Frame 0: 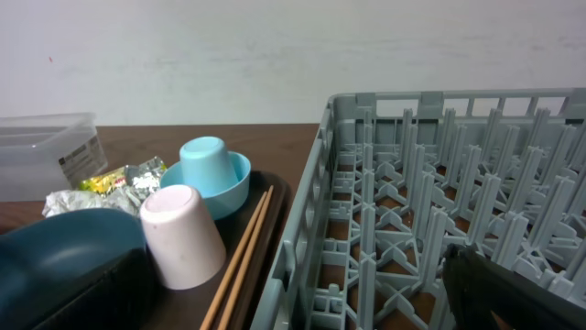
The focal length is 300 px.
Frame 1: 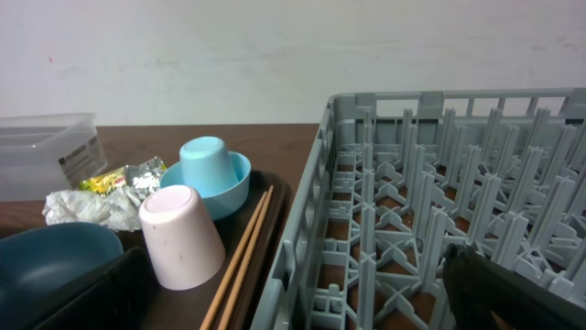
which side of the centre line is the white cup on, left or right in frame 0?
left
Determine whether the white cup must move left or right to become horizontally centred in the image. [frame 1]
right
